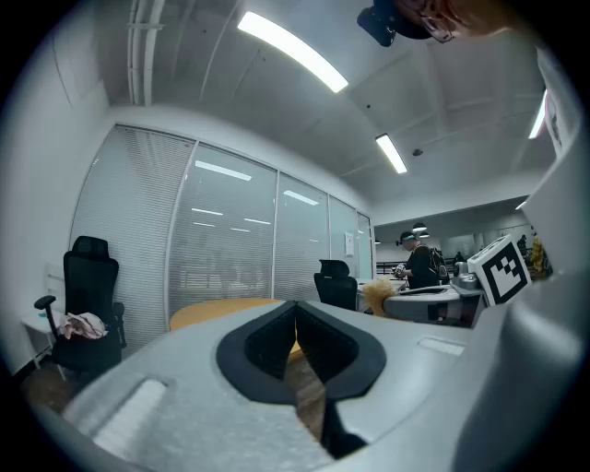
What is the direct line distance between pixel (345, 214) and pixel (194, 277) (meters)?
2.87
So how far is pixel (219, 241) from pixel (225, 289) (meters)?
0.49
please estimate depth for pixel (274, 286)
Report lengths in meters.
1.63
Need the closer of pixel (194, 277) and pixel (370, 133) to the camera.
pixel (194, 277)
